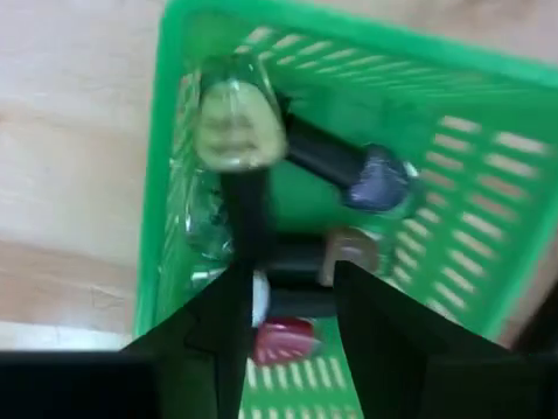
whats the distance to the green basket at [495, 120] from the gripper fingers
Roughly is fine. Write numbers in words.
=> Eighty-one millimetres
